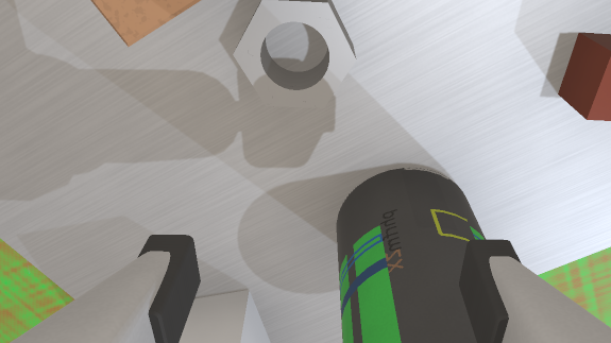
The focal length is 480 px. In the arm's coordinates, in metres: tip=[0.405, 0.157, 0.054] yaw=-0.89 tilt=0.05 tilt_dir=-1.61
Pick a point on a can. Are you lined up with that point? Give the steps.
Can: at (411, 318)
Where the gripper would land: (325, 102)
Gap right in the image ~ 0.025 m
Gap up in the image ~ -0.032 m
Image right, in the arm's axes = (cos(yaw), sin(yaw)) = (cos(-0.89), sin(-0.89)) = (0.629, -0.777)
Image up, in the arm's axes = (-sin(yaw), cos(yaw)) = (0.777, 0.629)
Move = gap right * image right + gap up * image up = 0.025 * (0.629, -0.777) + (-0.032) * (0.777, 0.629) = (-0.009, -0.040) m
Goal = tip + move = (0.405, 0.157) + (-0.009, -0.040) = (0.396, 0.117) m
Length of the move = sqrt((-0.009)**2 + (-0.040)**2) = 0.041 m
Lined up (within 0.02 m)? 0.041 >= 0.02, so no
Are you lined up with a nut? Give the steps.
Nut: at (283, 80)
Where the gripper would land: (325, 102)
Gap right in the image ~ -0.016 m
Gap up in the image ~ 0.015 m
Image right, in the arm's axes = (cos(yaw), sin(yaw)) = (cos(-0.89), sin(-0.89)) = (0.629, -0.777)
Image up, in the arm's axes = (-sin(yaw), cos(yaw)) = (0.777, 0.629)
Move = gap right * image right + gap up * image up = -0.016 * (0.629, -0.777) + 0.015 * (0.777, 0.629) = (0.002, 0.022) m
Goal = tip + move = (0.405, 0.157) + (0.002, 0.022) = (0.407, 0.179) m
Length of the move = sqrt(0.002**2 + 0.022**2) = 0.022 m
Lined up (within 0.02 m)? 0.022 >= 0.02, so no
